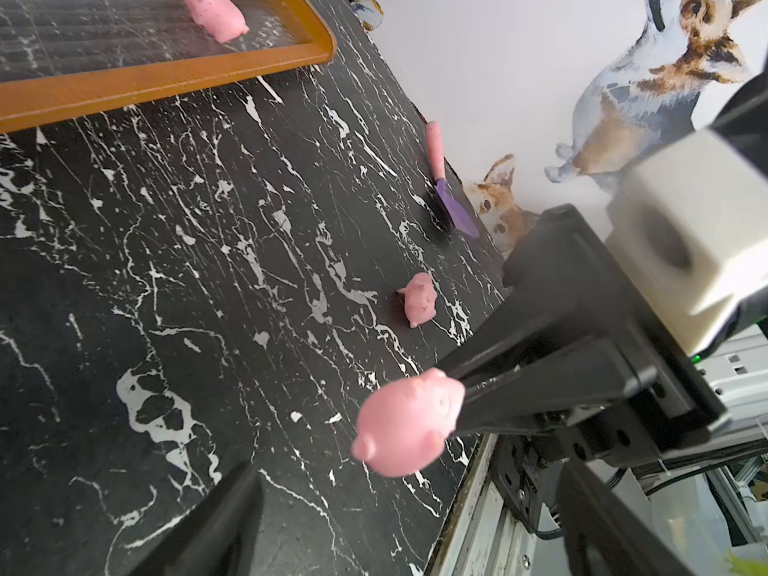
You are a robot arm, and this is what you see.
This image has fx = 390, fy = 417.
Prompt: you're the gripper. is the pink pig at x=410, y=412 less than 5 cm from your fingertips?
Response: yep

